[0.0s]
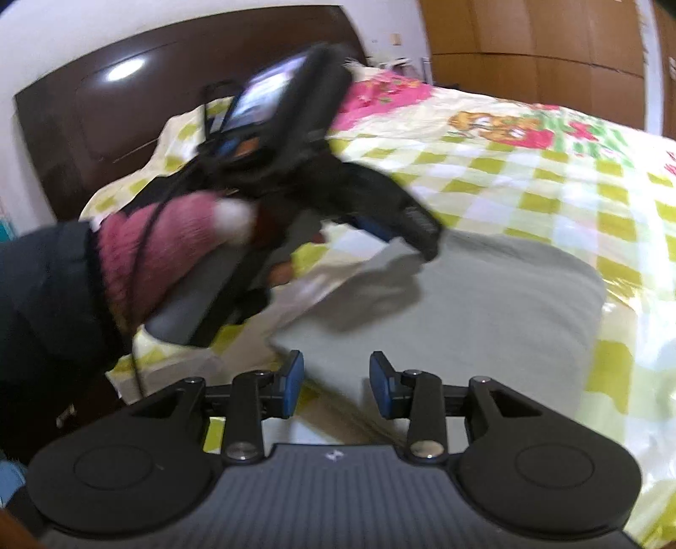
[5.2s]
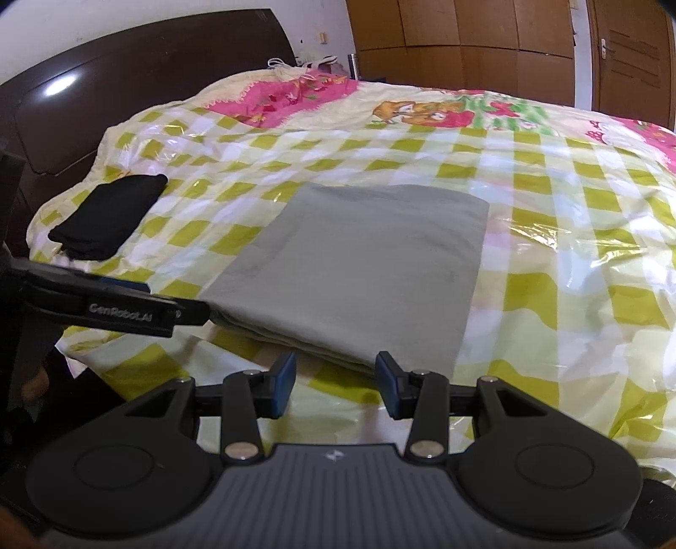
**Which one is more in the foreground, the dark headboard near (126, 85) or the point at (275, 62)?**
the dark headboard near (126, 85)

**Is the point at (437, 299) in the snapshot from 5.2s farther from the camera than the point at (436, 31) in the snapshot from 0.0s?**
nope

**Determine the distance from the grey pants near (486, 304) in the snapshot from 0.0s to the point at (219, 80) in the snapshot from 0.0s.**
113.1 cm

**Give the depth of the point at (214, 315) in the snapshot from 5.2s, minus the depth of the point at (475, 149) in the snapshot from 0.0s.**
-29.7 cm

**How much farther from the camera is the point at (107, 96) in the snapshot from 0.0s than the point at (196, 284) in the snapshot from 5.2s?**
34.0 cm

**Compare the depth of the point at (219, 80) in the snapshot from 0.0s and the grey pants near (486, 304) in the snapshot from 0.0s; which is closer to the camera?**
the grey pants near (486, 304) in the snapshot from 0.0s

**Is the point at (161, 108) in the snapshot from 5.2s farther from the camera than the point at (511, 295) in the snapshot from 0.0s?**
yep

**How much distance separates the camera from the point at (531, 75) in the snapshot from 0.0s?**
145.7 cm

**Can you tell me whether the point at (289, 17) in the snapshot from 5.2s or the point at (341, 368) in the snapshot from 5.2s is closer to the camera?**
the point at (341, 368) in the snapshot from 5.2s

